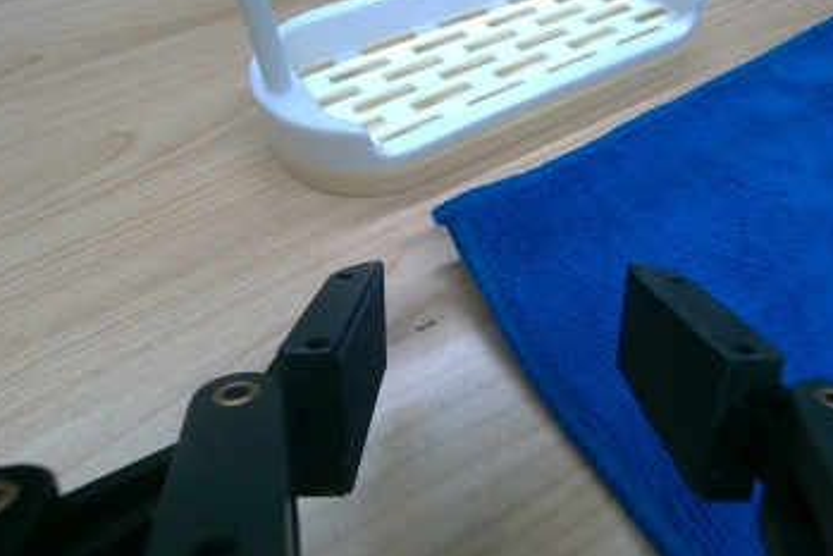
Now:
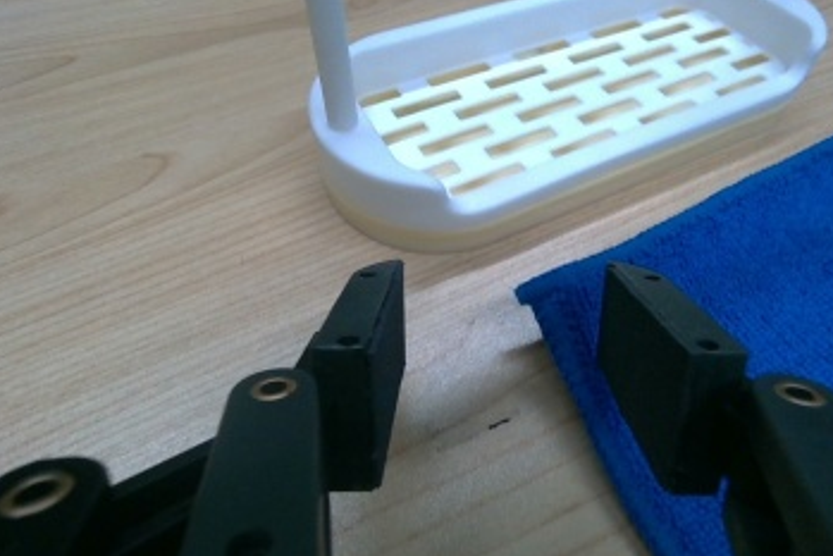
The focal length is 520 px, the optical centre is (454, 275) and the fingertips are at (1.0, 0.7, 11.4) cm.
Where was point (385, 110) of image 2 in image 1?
[322, 79]
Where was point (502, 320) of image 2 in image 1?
[430, 245]
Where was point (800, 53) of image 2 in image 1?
[689, 2]
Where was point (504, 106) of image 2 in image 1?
[428, 67]
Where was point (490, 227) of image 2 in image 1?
[415, 169]
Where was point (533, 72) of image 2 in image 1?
[454, 37]
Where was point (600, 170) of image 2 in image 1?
[511, 114]
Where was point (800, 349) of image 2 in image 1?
[685, 249]
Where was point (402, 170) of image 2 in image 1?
[331, 121]
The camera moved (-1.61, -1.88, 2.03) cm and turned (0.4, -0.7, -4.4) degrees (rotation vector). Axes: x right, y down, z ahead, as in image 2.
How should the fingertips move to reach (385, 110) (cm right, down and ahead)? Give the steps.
Same point in image 1: (322, 79)
Lens distortion: small
Without the rotation = (322, 79) rotated by (-0.4, 0.7, 4.4) degrees = (344, 74)
Disparity in x = 344 - 385 = -41 px
Pixels from centre = 344 - 454 = -110 px
Depth = (focal length * move right - pixels from centre * move ahead) / disparity = (520 * (-1.61) - (-110) * 2.03) / (-41) = (-837.2 - (-223.3)) / (-41) = -613.9 / (-41) = 15.0 cm
Right of the camera = (x - centre x) * depth / focal length = (385 - 454) * 15.0 / 520 = -2.0 cm
Down from the camera = (y - centre y) * depth / focal length = (110 - 275) * 15.0 / 520 = -4.8 cm
From the fingertips = (right, down, depth) - fingertips = (-2.0, -4.8, 15.0) - (1.0, 0.7, 11.4) = (-3.0, -5.5, 3.6) cm
Between the fingers? no
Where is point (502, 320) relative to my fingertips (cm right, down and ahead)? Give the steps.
Same point in image 1: (430, 245)
Lens distortion: small
Without the rotation = (430, 245) rotated by (-0.4, 0.7, 4.4) degrees = (439, 247)
Disparity in y = 247 - 320 = -73 px
Pixels from centre = 247 - 275 = -28 px
Depth = (focal length * move down - pixels from centre * move ahead) / disparity = (520 * (-1.88) - (-28) * 2.03) / (-73) = (-977.6 - (-56.84)) / (-73) = -920.76 / (-73) = 12.6 cm
Right of the camera = (x - centre x) * depth / focal length = (502 - 454) * 12.6 / 520 = 1.2 cm
Down from the camera = (y - centre y) * depth / focal length = (320 - 275) * 12.6 / 520 = 1.1 cm
From the fingertips = (right, down, depth) - fingertips = (1.2, 1.1, 12.6) - (1.0, 0.7, 11.4) = (0.2, 0.4, 1.2) cm
Between the fingers? maybe
